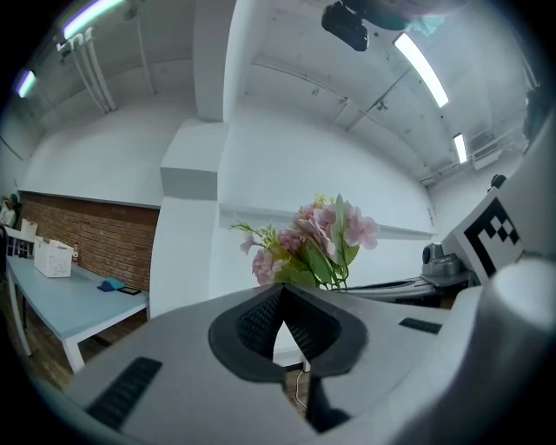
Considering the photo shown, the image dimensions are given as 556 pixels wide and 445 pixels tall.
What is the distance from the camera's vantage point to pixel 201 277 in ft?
2.288

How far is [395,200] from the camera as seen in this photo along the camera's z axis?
5.415 feet

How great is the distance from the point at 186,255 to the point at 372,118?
270.2 centimetres

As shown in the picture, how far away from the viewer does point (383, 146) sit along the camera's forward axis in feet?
5.972

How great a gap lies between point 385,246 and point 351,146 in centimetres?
146.0

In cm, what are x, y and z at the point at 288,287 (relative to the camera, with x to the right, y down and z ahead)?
(0.8, 5.2, 9.7)

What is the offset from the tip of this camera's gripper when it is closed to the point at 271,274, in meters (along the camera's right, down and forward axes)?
(-0.015, -0.003, 0.009)

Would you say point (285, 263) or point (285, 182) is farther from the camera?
point (285, 182)

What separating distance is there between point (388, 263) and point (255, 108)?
98.97 inches

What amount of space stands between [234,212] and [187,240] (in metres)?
0.430

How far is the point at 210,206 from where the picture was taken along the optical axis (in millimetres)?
834

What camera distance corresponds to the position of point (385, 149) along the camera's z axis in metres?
1.876

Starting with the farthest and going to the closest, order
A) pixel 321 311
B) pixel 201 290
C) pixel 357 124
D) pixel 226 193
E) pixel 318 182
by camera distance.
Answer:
pixel 357 124 > pixel 318 182 > pixel 226 193 > pixel 201 290 > pixel 321 311

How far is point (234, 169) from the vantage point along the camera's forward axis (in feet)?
3.205

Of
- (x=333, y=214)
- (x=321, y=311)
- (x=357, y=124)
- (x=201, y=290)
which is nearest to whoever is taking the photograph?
(x=321, y=311)

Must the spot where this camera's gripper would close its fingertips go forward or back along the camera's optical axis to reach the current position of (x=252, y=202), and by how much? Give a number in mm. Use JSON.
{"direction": "forward", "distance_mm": 853}

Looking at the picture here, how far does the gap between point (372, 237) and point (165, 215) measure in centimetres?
105.6

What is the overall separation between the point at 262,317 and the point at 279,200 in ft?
3.262

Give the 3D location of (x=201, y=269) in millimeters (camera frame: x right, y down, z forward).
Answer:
(-475, 296, 709)

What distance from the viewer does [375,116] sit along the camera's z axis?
4.357ft

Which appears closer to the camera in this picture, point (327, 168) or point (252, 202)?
point (252, 202)

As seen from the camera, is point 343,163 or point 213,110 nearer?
point 213,110

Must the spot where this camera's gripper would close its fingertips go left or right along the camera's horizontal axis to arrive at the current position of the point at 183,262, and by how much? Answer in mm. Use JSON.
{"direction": "left", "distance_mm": 595}

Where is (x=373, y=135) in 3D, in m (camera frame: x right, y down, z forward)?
(1.566, -1.440, 1.661)

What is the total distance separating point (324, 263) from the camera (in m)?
0.116

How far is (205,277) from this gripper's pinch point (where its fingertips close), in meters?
0.801

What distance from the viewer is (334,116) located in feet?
5.071
